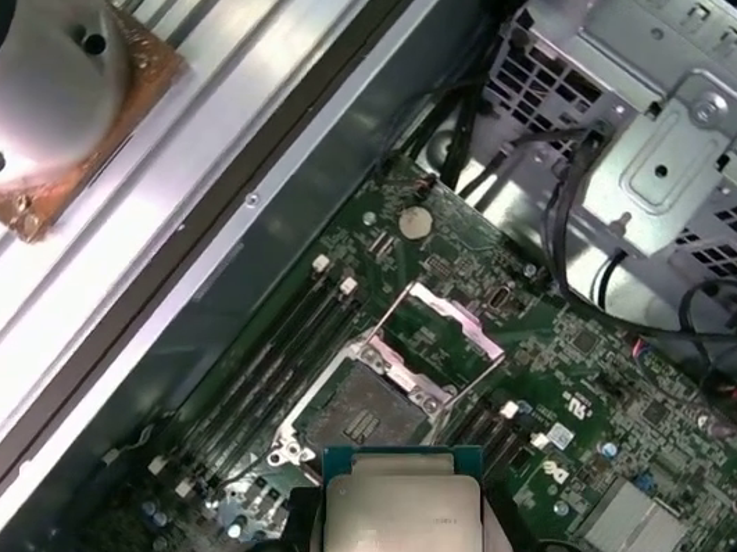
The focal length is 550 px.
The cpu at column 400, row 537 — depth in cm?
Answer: 14.6 centimeters
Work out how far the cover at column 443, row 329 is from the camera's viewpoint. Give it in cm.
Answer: 32.7 centimeters
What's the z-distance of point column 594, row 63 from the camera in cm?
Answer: 25.9 centimeters
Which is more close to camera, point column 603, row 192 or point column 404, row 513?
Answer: point column 404, row 513
